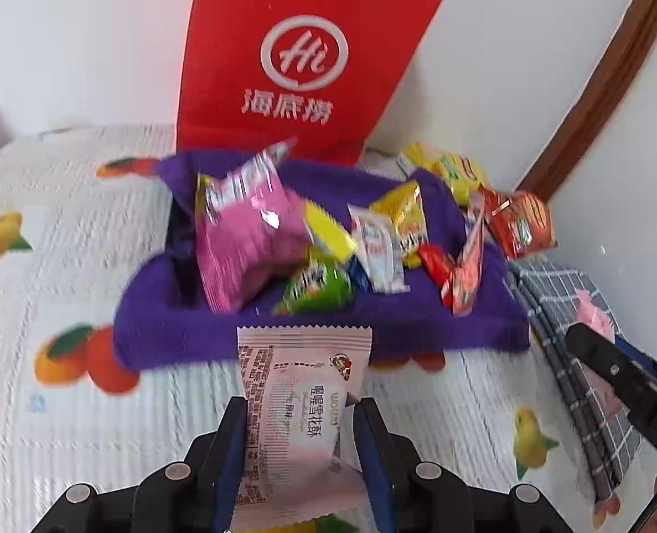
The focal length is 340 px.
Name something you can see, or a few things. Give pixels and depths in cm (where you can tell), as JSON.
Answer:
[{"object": "purple cloth tray", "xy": [323, 323]}, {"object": "pale pink snack packet", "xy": [301, 417], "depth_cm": 10.0}, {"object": "white fruit-print bedspread", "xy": [3, 351]}, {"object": "red paper bag", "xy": [301, 47], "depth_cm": 27.7}, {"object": "magenta bag", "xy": [247, 235], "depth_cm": 19.8}, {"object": "green packet", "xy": [316, 287], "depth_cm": 21.9}]

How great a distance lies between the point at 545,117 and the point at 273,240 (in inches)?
25.77

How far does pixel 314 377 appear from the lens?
0.353ft

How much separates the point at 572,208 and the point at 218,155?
689mm

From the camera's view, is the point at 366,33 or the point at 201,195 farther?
the point at 366,33

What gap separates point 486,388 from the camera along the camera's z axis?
276 mm

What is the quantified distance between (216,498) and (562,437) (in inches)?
14.40

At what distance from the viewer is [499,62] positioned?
43.8 cm

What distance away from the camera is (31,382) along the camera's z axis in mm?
148

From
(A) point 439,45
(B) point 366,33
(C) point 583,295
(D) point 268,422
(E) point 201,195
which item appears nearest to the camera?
(D) point 268,422

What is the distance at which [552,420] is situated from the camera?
0.908ft

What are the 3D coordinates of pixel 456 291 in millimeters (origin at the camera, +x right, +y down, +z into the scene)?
(122, 21, 307)

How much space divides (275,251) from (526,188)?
686mm

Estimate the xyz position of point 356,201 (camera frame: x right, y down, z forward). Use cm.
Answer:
(3.3, -7.5, 38.4)

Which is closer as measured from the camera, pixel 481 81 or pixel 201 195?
pixel 201 195

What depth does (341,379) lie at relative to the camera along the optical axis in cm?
11.0

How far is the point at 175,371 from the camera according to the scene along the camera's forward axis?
19.6 centimetres

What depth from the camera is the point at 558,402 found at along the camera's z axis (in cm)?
29.8
